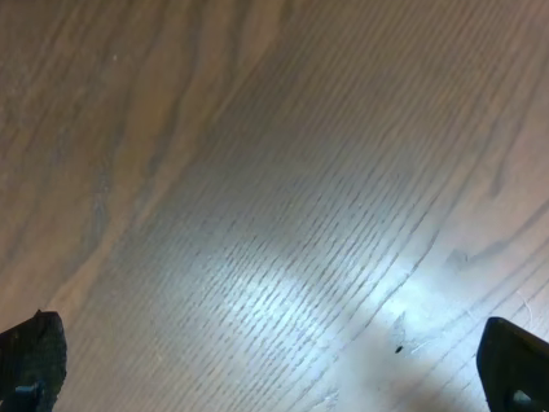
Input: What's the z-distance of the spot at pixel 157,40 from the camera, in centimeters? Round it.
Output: Looks like 22 cm.
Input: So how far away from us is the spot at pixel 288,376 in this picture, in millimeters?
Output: I'd say 290 mm.
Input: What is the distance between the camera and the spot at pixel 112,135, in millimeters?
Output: 225 mm, roughly.
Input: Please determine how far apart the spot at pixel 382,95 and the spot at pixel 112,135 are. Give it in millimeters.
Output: Just about 155 mm.
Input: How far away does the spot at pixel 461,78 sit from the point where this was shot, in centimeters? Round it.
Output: Roughly 25 cm from the viewpoint.
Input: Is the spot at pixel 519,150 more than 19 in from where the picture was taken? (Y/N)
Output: N
